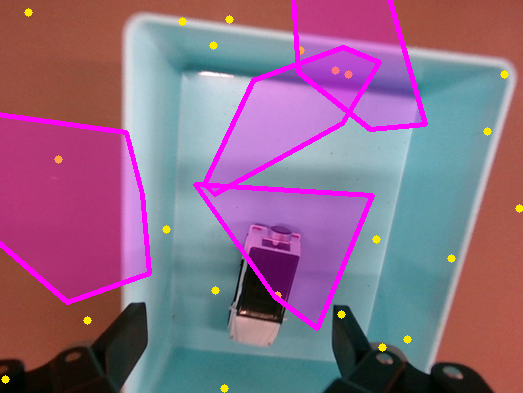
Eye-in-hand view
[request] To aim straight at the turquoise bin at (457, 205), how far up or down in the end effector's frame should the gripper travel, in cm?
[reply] 4.6 cm up
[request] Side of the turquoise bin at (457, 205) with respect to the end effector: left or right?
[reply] right
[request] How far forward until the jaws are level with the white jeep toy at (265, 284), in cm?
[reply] 11.0 cm
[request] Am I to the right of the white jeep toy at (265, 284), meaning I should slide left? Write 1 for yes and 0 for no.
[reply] 0
